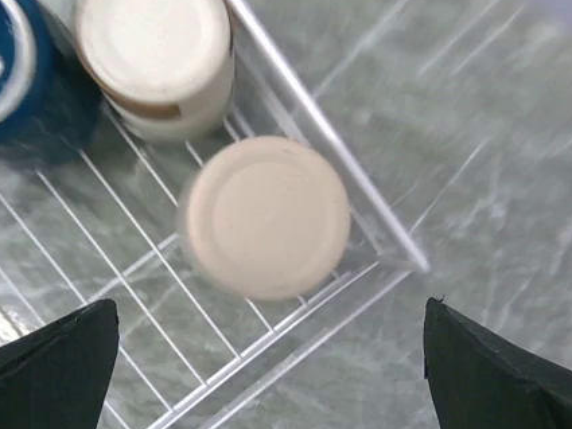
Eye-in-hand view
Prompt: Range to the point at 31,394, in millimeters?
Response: 98 millimeters

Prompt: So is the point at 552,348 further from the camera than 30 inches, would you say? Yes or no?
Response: no

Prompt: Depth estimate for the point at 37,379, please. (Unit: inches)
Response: 3.9 inches

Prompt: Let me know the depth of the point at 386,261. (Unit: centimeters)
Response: 37.6 centimeters

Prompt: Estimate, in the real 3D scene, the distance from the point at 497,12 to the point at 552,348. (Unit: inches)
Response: 9.9 inches

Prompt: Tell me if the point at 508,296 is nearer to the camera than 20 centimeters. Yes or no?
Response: no

